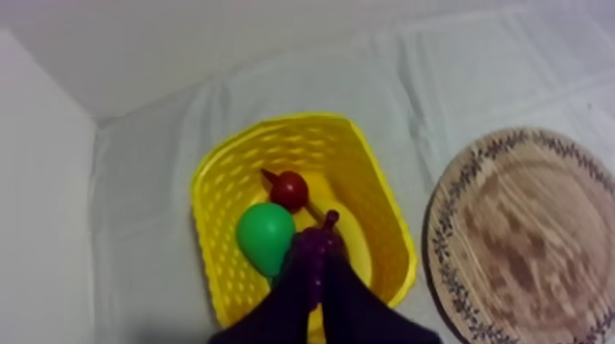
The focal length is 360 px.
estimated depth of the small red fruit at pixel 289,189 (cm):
42.6
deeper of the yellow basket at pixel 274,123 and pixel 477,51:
pixel 477,51
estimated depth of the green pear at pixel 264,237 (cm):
38.5
